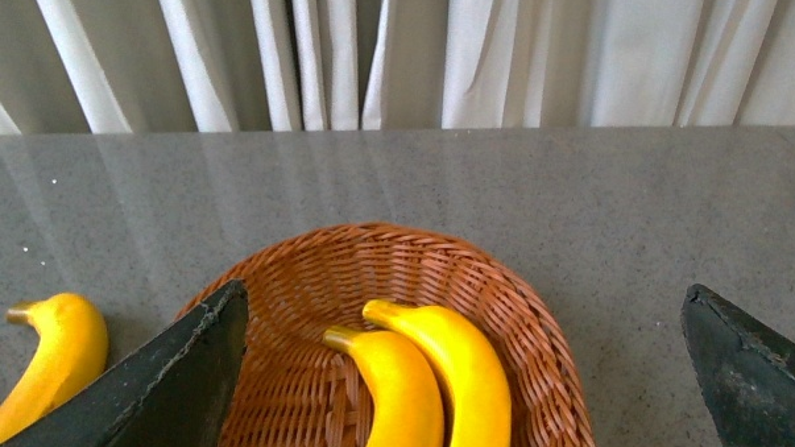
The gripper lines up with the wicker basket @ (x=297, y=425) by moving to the left.
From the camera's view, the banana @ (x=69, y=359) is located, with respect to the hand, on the left.
